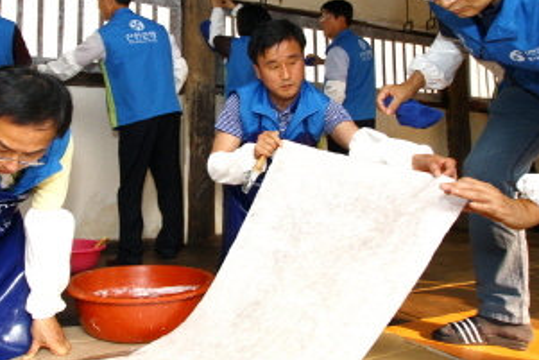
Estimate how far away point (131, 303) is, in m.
1.462
